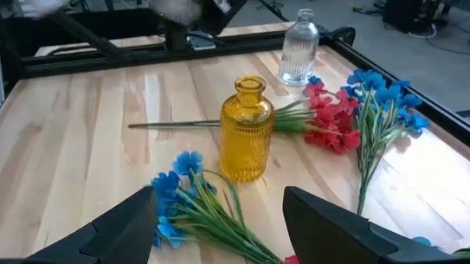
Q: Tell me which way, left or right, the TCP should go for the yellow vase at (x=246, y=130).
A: right
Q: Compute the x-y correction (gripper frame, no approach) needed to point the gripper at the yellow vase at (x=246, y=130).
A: right 1.6in and down 1.2in
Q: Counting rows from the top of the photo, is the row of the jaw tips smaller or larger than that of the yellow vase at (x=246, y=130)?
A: larger
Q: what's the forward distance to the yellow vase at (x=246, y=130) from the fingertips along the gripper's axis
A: 8.3in
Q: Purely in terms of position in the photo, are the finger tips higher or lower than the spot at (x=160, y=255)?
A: higher
